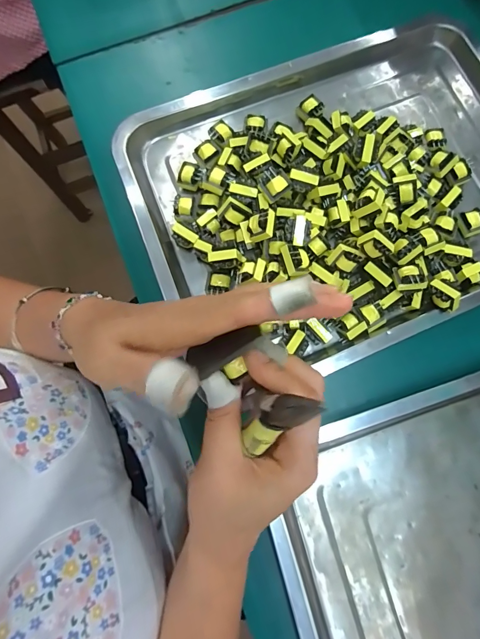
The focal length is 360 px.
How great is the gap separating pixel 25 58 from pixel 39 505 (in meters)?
0.745

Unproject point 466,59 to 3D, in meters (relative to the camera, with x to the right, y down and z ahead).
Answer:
(0.243, -0.279, 0.320)

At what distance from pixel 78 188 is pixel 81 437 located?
1.070 m

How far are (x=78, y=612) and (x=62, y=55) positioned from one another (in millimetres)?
477

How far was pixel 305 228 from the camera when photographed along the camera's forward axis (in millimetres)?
276

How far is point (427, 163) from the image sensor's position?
30.4cm

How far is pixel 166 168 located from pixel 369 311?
0.237 metres

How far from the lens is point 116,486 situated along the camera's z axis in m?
0.298

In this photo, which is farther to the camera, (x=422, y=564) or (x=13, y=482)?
(x=422, y=564)

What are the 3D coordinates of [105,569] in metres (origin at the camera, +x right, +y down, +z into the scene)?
(-0.076, 0.145, 0.253)

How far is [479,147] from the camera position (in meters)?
0.321

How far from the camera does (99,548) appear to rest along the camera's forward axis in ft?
0.837

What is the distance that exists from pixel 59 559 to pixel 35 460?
0.055 m

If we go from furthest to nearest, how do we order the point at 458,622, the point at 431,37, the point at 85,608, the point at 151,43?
the point at 151,43 > the point at 431,37 > the point at 458,622 > the point at 85,608

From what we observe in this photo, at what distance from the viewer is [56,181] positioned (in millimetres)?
1109

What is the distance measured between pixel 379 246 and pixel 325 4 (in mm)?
339

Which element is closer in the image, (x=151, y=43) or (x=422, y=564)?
(x=422, y=564)

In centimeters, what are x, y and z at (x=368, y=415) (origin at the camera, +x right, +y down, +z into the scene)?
(10.4, 7.2, 28.5)

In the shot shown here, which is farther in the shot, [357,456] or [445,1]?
[445,1]

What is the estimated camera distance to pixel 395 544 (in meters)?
0.291

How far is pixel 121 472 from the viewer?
31.4 centimetres

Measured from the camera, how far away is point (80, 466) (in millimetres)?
274

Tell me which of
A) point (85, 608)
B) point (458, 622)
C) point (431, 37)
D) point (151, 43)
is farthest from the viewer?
point (151, 43)
